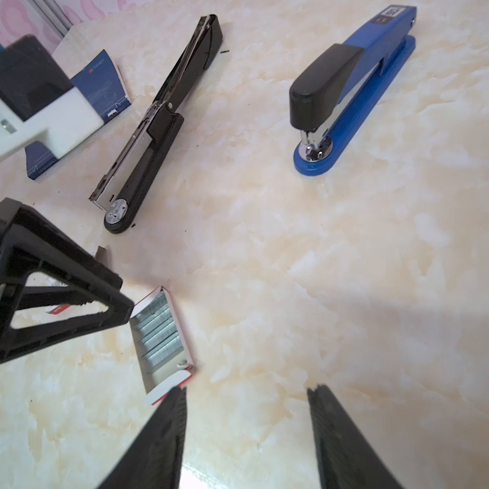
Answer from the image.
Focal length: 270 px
The arm brings its fingertips to the blue stapler by translating the gripper 6.6 cm to the right, 9.1 cm up and 15.4 cm forward.
To line up with the small white red-labelled box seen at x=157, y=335, the gripper must shift left.
Looking through the camera, the small white red-labelled box is about 23.0 cm away.
